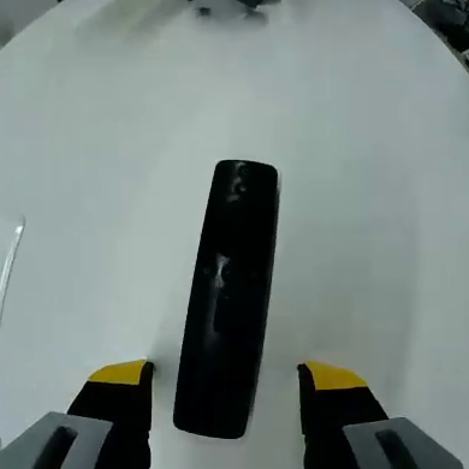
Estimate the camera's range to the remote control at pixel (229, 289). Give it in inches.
4.8 in
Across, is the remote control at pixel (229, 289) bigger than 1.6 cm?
yep
